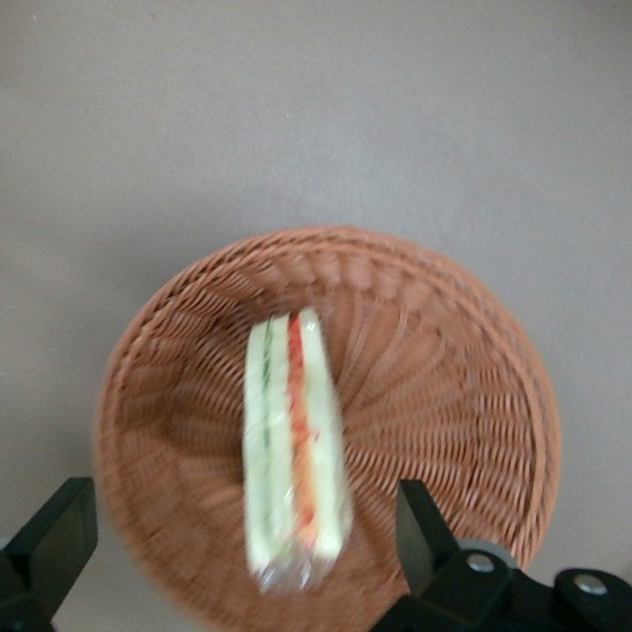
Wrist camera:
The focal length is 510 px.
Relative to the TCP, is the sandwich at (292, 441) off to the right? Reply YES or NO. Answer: YES.
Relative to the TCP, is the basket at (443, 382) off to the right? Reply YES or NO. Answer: YES.
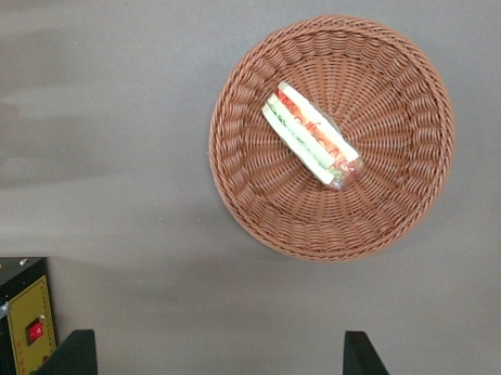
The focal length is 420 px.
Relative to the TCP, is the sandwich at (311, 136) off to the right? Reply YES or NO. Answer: YES.
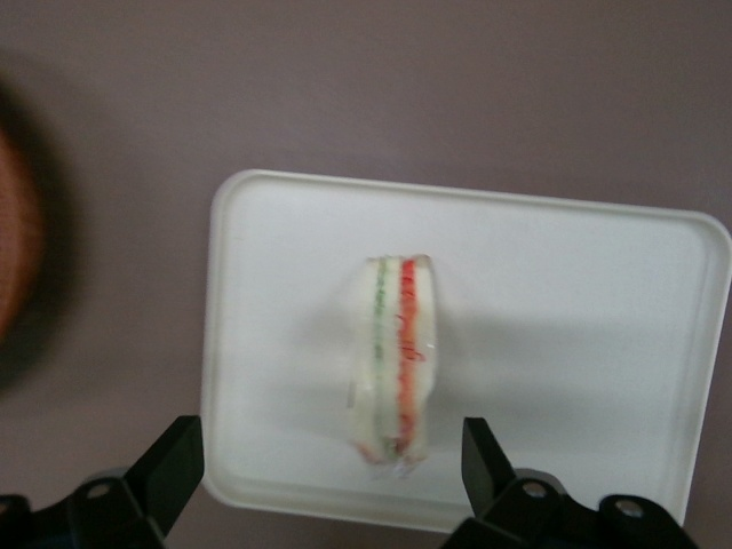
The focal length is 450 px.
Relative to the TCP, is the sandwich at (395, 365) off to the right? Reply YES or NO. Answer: YES.
